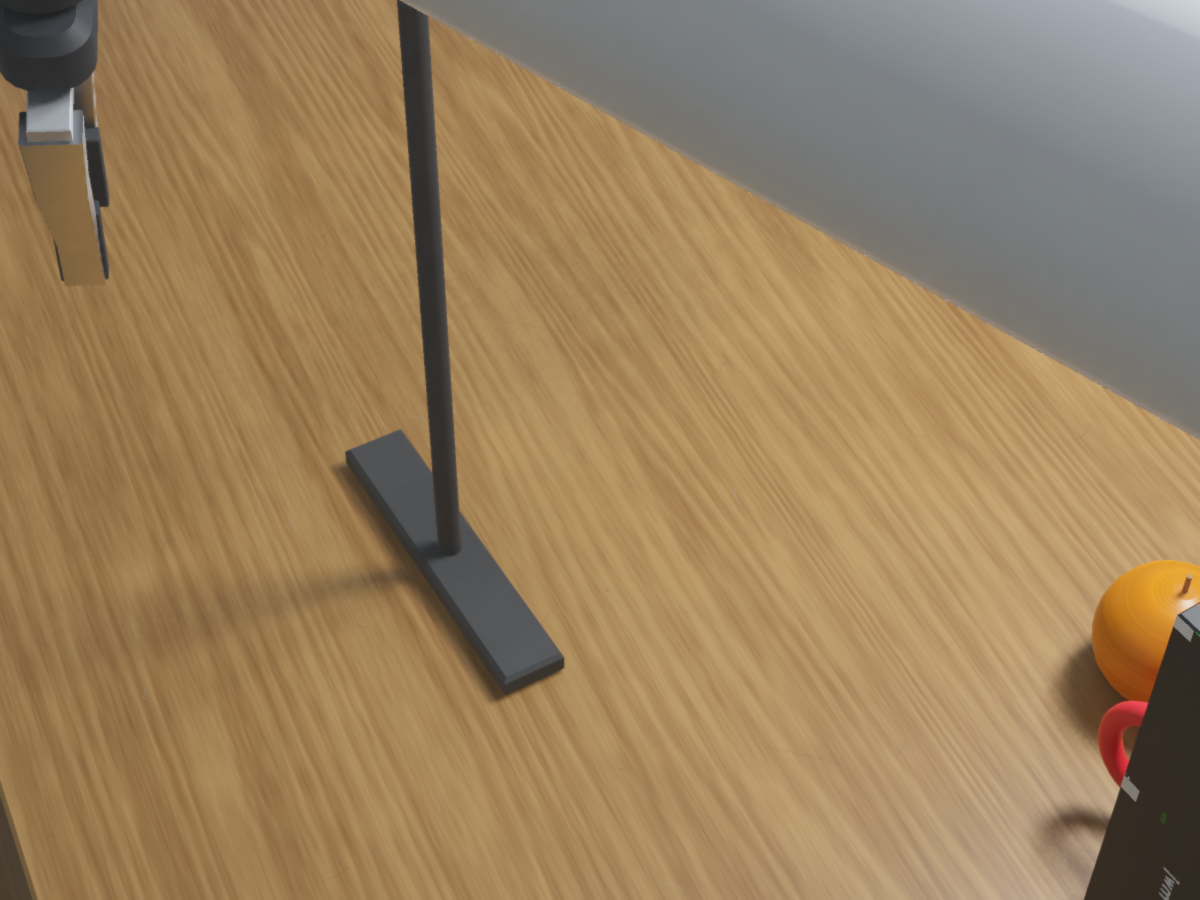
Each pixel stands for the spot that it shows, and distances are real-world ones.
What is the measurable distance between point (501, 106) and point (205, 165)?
0.171m

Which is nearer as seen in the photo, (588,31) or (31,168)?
(588,31)

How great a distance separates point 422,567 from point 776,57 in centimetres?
62.1

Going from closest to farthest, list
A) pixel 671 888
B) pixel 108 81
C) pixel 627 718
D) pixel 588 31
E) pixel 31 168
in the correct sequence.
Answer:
pixel 588 31 < pixel 31 168 < pixel 671 888 < pixel 627 718 < pixel 108 81

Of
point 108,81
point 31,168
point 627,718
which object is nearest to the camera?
point 31,168

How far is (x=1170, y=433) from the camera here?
1.048m

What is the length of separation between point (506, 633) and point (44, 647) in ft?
0.680

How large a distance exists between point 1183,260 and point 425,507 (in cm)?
69.1

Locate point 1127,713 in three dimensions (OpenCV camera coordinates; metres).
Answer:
(0.211, 0.105, 0.853)

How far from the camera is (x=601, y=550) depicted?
3.262 ft

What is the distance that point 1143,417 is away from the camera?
105.5 cm

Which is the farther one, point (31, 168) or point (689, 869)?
point (689, 869)

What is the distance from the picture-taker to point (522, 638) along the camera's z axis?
944 millimetres

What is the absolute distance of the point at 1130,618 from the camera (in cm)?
90.2

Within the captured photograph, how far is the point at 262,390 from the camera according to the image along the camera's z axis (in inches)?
41.89

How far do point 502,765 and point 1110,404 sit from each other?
1.203ft

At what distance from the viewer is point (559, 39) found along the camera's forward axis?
1.387 ft

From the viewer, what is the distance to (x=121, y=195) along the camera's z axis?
1165mm

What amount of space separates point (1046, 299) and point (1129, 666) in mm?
582

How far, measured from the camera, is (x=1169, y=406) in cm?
34.7

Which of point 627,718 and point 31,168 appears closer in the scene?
point 31,168

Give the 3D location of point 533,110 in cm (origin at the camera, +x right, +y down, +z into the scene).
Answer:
(-3.8, -19.4, 121.8)

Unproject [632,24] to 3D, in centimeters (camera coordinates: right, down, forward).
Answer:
(0.6, -8.1, 40.4)
